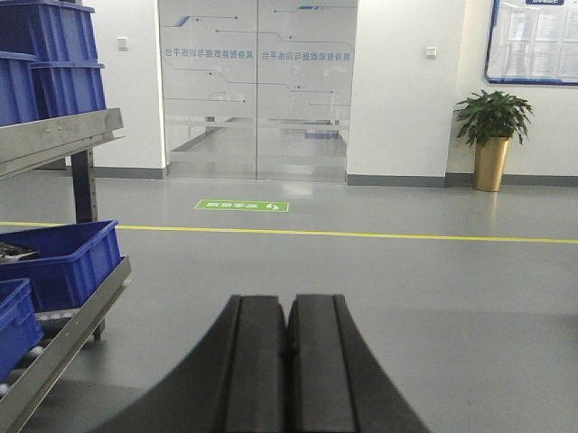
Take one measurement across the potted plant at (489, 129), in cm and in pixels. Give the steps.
Actual size ≈ 89.1 cm
Edges: (476, 188), (499, 91)
Size in the image = √((499 - 476)² + (188 - 91)²) = 100 px
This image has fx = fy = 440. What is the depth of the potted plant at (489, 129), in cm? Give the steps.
Depth = focal length · actual size / size in the image = 440 · 89.1 / 100 = 392.0 cm
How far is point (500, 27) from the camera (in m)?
4.122
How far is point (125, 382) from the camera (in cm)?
148.5
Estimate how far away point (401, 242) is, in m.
2.817
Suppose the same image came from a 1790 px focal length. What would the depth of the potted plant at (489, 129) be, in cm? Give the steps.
Depth = focal length · actual size / size in the image = 1790 · 89.1 / 100 = 1594.9 cm
